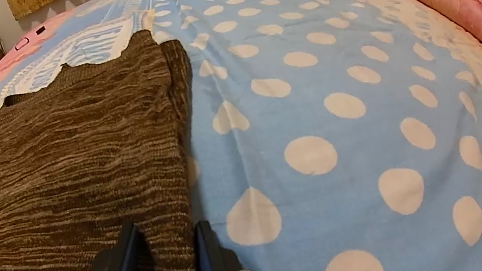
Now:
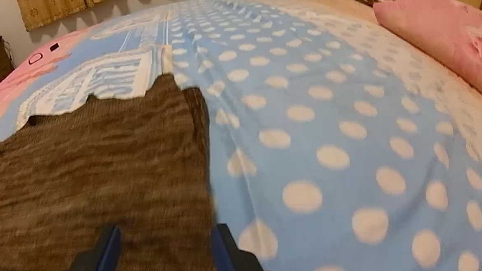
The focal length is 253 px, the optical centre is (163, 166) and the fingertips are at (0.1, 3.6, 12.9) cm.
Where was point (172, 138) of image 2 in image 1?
[144, 94]
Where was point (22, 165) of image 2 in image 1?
out of view
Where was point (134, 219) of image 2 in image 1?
[94, 193]
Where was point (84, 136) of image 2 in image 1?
[53, 107]
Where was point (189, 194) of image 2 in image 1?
[157, 155]
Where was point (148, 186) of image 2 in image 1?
[112, 151]
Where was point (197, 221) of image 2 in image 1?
[167, 189]
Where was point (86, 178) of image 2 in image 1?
[48, 151]
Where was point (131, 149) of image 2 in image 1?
[99, 113]
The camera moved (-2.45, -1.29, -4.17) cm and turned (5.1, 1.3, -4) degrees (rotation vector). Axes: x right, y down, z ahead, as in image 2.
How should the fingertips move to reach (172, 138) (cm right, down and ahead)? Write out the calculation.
Match in image 1: (144, 94)
Lens distortion: small
Without the rotation = (144, 94) rotated by (-5.1, -1.3, 4) degrees = (143, 116)
Parallax in x = 143 - 172 = -29 px
Pixels from centre = 143 - 163 = -20 px
Depth = (focal length * move right - pixels from centre * move ahead) / parallax = (253 * (-2.45) - (-20) * (-4.17)) / (-29) = (-619.85 - 83.4) / (-29) = -703.25 / (-29) = 24.2 cm
Right of the camera = (x - centre x) * depth / focal length = (172 - 163) * 24.2 / 253 = 0.9 cm
Down from the camera = (y - centre y) * depth / focal length = (138 - 166) * 24.2 / 253 = -2.7 cm
From the fingertips = (right, down, depth) - fingertips = (0.9, -2.7, 24.2) - (0.1, 3.6, 12.9) = (0.8, -6.3, 11.3) cm
Between the fingers? no
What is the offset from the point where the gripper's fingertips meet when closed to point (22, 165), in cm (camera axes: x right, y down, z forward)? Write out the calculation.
Match in image 1: out of view, so can't triangulate
Depth by eye ~ 28.0 cm
Right of the camera ~ -17.5 cm
Down from the camera ~ -0.2 cm
From the fingertips = (right, down, depth) - fingertips = (-17.5, -0.2, 28.0) - (0.1, 3.6, 12.9) = (-17.6, -3.8, 15.1) cm
Between the fingers? no
